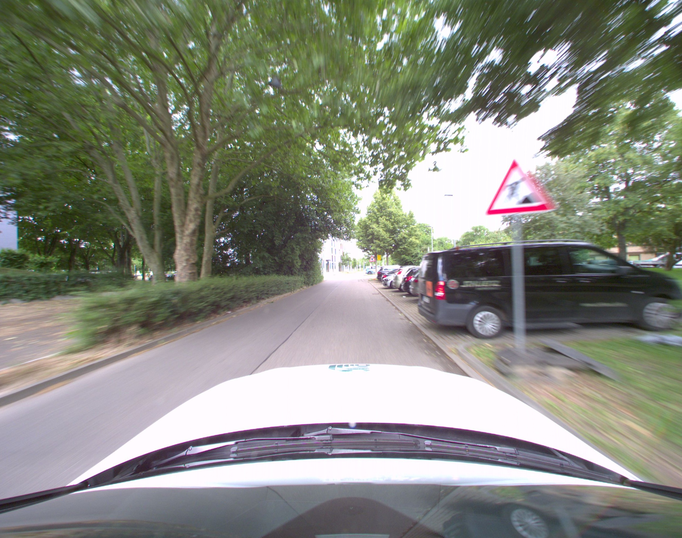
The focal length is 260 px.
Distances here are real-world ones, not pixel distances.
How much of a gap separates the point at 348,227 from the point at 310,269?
583 cm

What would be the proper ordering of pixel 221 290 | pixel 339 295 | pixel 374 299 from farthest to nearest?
pixel 339 295 → pixel 374 299 → pixel 221 290

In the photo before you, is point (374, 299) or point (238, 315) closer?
point (238, 315)

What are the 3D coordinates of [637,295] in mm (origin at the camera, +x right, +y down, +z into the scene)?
(5611, 525, 4901)

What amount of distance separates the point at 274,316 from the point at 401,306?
4678mm

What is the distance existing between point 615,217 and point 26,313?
38.5 meters

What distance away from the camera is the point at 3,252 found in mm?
26906

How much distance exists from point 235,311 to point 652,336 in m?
9.85

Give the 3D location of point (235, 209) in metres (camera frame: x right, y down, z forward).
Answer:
(-6.15, -3.19, 14.23)

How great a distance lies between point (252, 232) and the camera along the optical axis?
1562 cm

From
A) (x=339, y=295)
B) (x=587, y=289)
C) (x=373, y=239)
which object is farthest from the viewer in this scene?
(x=373, y=239)

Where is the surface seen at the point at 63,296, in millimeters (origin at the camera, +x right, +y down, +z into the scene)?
(-14988, 1508, 13546)

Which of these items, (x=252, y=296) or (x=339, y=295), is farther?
(x=339, y=295)

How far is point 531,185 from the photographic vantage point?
3229 millimetres

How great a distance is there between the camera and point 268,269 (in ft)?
52.1

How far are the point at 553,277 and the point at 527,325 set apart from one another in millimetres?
1095

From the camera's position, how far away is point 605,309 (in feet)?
16.4

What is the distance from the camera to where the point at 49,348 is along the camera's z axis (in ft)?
15.9

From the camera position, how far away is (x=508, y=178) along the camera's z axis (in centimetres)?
326

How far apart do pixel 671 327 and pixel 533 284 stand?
266cm

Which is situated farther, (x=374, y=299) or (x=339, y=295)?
(x=339, y=295)

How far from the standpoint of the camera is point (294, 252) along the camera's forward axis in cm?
1735

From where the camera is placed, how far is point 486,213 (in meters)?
3.30
